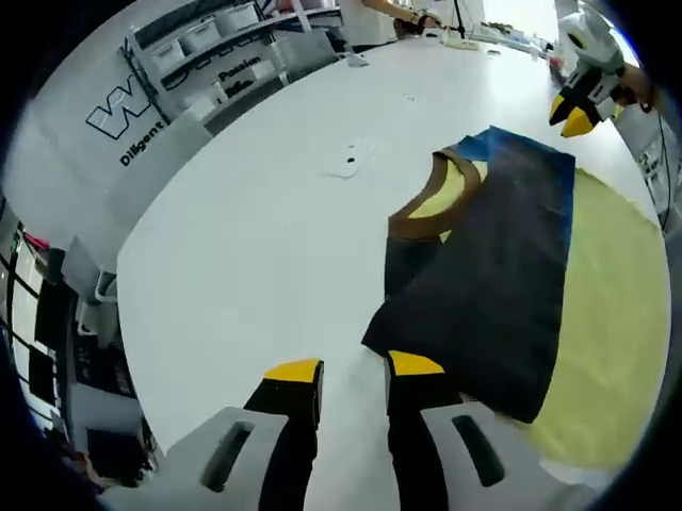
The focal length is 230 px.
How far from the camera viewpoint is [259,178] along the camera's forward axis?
326mm

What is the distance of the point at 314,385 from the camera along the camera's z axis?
0.079m

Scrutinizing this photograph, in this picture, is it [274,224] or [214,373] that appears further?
[274,224]

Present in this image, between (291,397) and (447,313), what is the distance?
12.1 centimetres

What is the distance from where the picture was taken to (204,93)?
1176 millimetres

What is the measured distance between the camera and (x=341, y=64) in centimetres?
71.3

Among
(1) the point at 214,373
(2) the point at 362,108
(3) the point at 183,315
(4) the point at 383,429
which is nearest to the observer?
(4) the point at 383,429

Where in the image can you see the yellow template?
[610,319]

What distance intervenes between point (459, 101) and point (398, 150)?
0.222 meters

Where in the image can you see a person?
[374, 14]

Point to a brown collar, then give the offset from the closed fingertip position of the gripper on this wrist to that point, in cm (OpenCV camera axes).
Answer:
(423, 214), offset (7.3, -8.8, 7.1)

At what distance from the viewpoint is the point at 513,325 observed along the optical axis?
0.127 metres

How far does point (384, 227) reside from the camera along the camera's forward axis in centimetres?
21.3

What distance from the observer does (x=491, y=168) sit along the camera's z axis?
0.205 meters

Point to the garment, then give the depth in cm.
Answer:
(485, 282), 15.0 cm

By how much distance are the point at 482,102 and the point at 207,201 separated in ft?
1.823

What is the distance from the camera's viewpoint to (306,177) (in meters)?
0.289

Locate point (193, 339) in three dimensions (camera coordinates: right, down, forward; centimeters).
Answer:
(-17.7, 9.7, 20.5)

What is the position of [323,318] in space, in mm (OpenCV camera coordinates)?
(-19, 53, 182)

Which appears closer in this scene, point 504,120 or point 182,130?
point 504,120

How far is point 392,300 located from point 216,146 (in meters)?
0.635
